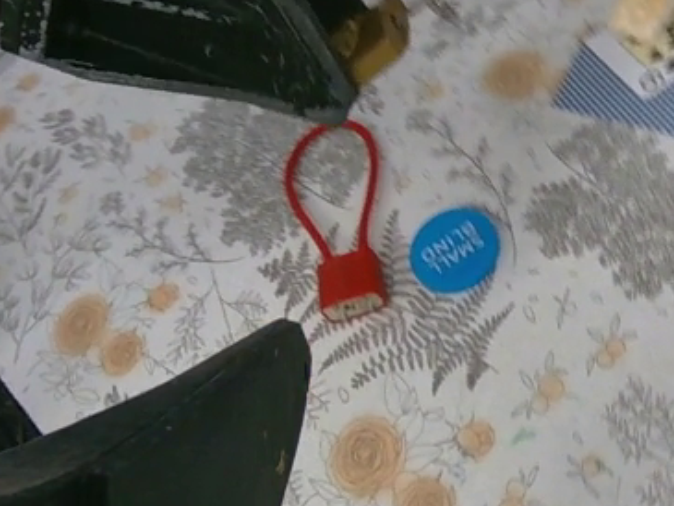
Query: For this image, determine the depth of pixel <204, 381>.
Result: Pixel <204, 381> sits 114mm from the camera.
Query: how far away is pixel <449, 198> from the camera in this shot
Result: Looking through the camera, pixel <449, 198> is about 453mm away.
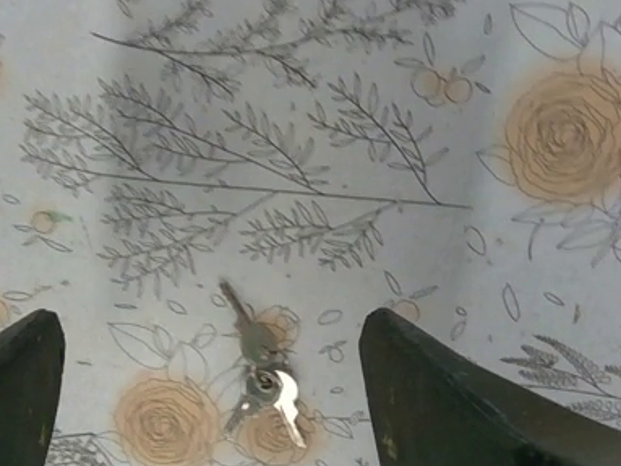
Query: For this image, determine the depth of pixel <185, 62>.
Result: Pixel <185, 62> sits 233mm from the camera.
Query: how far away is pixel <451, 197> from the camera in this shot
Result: Looking through the camera, pixel <451, 197> is about 240mm away.
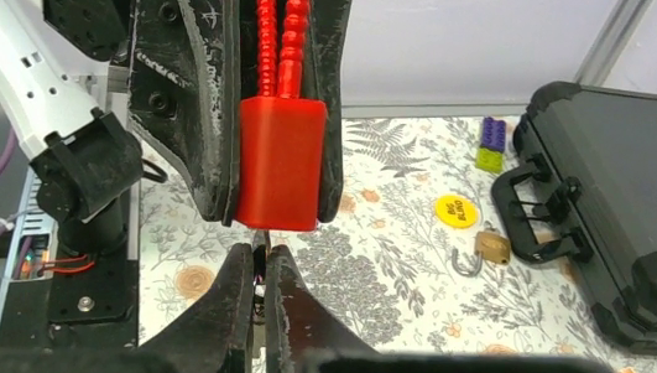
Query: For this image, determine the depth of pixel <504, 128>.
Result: Pixel <504, 128> sits 770mm from the camera.
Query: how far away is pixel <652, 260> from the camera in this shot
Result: Looking through the camera, pixel <652, 260> is about 512mm away.
